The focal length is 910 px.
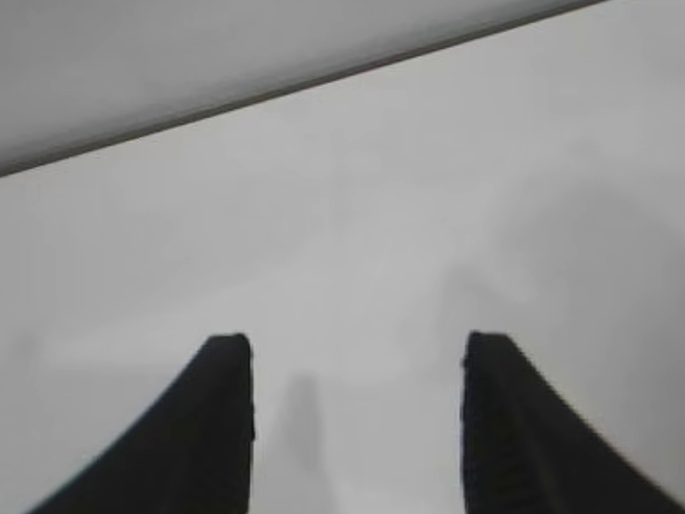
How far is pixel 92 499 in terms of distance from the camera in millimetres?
82

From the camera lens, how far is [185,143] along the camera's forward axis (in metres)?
0.293

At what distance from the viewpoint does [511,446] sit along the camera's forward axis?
0.095 metres

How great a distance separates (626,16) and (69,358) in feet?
0.742

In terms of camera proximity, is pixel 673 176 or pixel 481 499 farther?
pixel 673 176

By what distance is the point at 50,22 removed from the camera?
0.786 feet

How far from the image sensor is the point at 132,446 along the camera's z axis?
0.092m

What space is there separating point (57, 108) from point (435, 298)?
0.131 m

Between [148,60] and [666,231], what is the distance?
17.8 cm

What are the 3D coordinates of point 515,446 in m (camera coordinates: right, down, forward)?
(0.018, 0.019, 0.094)

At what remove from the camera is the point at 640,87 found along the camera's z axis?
12.63 inches

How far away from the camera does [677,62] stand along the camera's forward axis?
326 mm

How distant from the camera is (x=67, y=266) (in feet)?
0.910

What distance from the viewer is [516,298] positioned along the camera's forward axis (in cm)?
29.1

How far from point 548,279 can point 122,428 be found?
13.9 cm

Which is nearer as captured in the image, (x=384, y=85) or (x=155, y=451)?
(x=155, y=451)

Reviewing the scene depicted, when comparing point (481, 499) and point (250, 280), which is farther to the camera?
point (250, 280)

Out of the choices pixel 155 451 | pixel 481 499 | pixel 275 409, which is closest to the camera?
pixel 155 451

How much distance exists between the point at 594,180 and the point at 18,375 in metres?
0.192

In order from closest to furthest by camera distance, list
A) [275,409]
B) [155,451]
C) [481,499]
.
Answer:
1. [155,451]
2. [481,499]
3. [275,409]

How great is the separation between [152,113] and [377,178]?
0.077m

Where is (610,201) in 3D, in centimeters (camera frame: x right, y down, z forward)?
(9.0, -1.9, 30.6)

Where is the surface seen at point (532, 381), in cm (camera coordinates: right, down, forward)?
(2.2, 1.4, 10.5)
